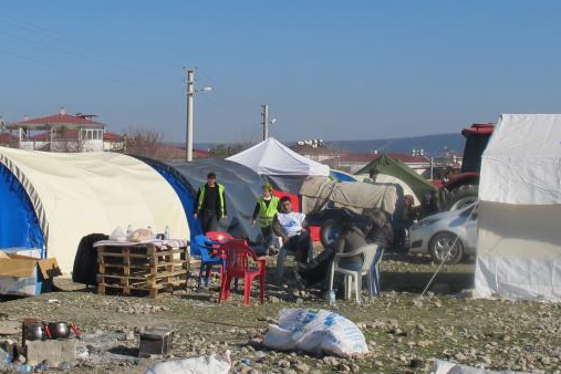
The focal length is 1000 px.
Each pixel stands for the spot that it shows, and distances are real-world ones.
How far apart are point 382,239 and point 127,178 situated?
256 inches

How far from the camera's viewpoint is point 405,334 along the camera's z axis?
11.6 metres

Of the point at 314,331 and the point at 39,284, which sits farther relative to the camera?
the point at 39,284

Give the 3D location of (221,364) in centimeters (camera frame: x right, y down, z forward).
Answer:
(-44, 133, 760)

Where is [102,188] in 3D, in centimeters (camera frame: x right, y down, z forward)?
(-322, 3, 1814)

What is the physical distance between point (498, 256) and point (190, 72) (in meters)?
28.8

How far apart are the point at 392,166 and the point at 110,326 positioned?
23.3 metres

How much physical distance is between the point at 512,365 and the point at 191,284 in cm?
775

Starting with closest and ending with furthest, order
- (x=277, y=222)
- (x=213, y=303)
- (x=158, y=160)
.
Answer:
1. (x=213, y=303)
2. (x=277, y=222)
3. (x=158, y=160)

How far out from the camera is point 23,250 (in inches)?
612

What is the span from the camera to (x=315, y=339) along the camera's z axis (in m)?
10.0

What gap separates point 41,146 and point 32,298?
4912 cm

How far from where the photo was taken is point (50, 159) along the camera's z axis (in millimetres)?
18172

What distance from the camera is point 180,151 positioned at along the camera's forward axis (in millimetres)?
72609

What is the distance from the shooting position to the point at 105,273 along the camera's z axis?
49.7ft

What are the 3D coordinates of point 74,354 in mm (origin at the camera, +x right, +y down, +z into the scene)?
(-1868, 1520, 9191)

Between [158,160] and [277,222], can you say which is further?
[158,160]

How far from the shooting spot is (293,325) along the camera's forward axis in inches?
408

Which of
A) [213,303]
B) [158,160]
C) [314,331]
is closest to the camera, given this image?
[314,331]

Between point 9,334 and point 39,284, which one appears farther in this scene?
point 39,284

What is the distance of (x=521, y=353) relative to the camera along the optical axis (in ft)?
34.5

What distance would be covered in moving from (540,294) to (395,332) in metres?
4.39

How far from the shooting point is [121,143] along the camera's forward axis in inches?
2761
